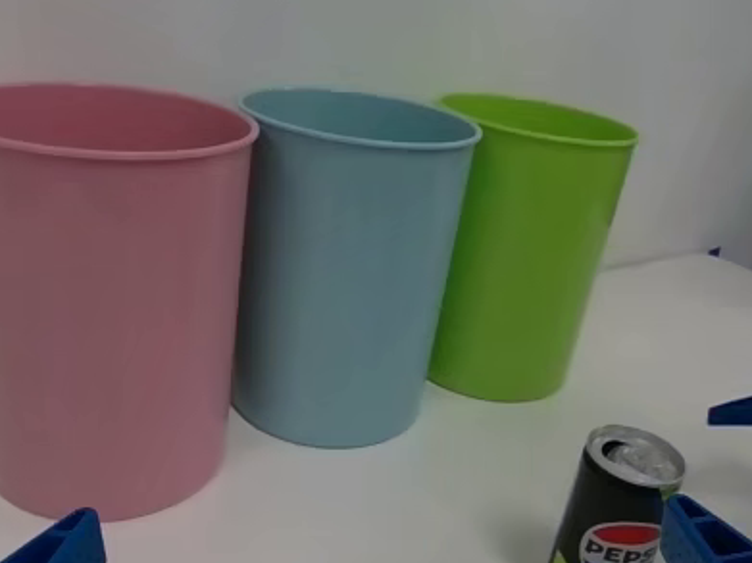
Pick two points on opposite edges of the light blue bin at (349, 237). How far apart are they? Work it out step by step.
Real span ≈ 27.0 cm
Opposite edges: (324, 446), (363, 95)
Span in the image = sqrt((363 - 324)^2 + (446 - 95)^2) = 353 px
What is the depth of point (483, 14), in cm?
65.8
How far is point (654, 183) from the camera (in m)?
0.92
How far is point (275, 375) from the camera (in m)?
0.52
